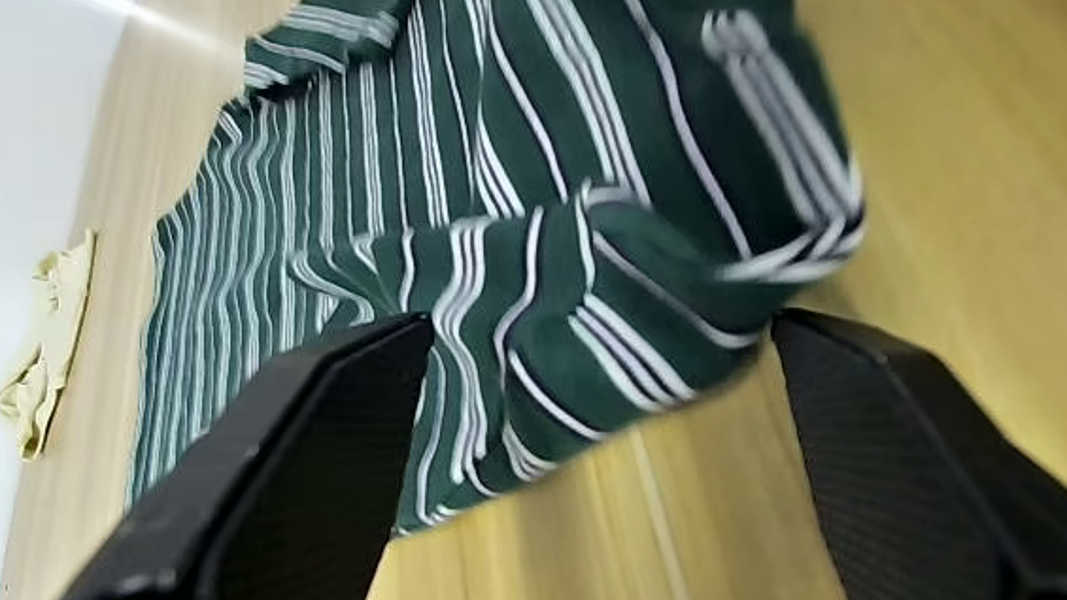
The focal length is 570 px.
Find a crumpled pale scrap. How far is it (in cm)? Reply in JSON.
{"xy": [38, 344], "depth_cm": 58.2}
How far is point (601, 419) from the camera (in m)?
0.12
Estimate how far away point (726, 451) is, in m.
0.11
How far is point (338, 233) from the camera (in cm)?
22.5
